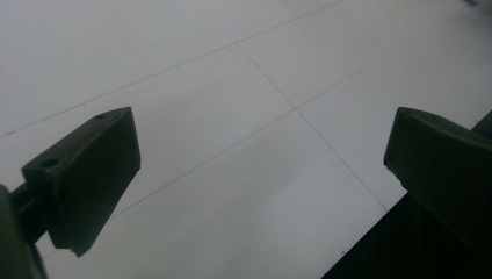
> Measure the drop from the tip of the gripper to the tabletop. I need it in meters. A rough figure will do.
About 0.08 meters.
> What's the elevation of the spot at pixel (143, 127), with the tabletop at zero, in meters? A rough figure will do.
About 0.00 meters.
